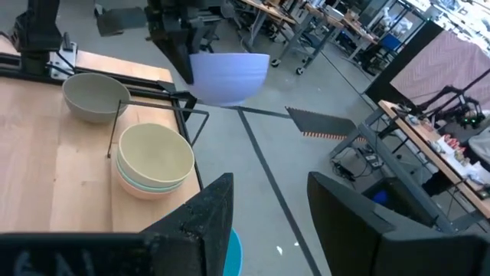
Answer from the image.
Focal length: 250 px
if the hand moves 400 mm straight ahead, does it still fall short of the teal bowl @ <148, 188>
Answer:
No.
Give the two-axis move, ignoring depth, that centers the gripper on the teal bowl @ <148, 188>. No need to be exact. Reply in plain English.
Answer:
The alignment correction needed for the teal bowl @ <148, 188> in the gripper's frame is 193 mm to the left and 193 mm down.
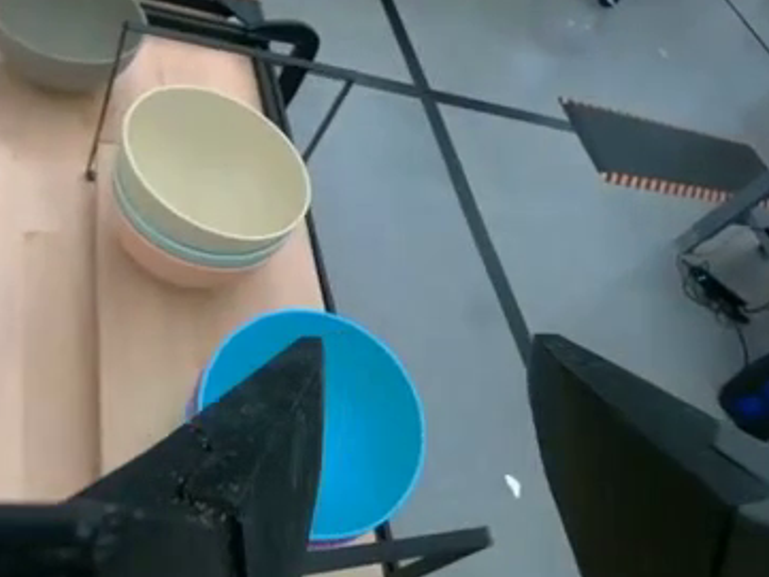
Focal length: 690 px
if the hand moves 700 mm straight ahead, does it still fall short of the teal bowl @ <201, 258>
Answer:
No.
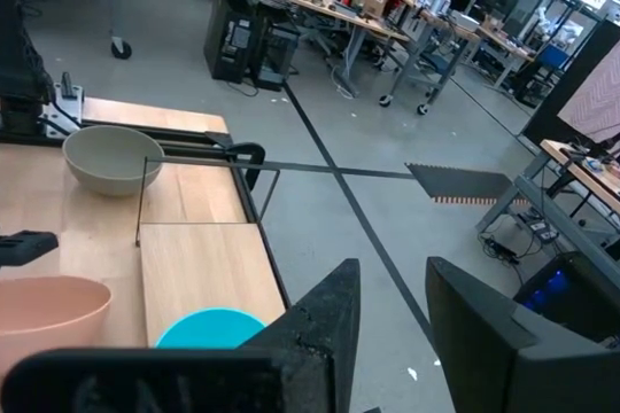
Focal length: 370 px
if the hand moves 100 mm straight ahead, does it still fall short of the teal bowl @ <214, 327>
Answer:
Yes.
